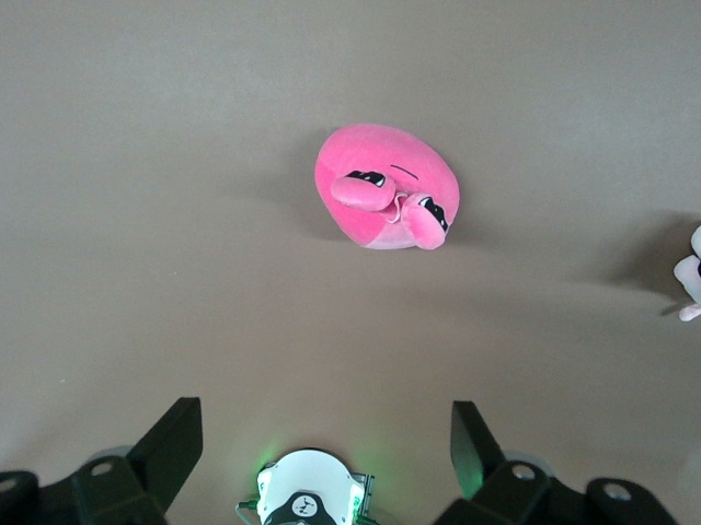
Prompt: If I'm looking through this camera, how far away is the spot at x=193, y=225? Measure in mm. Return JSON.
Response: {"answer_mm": 625}

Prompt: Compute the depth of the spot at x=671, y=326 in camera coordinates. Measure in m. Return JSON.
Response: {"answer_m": 0.627}

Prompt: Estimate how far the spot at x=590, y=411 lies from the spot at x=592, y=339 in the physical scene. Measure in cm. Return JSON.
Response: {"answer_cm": 12.5}

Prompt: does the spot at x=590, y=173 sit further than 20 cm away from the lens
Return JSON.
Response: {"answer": true}

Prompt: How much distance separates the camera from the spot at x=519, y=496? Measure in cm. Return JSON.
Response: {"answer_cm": 9.7}

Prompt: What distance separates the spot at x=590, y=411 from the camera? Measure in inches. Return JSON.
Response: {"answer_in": 26.3}

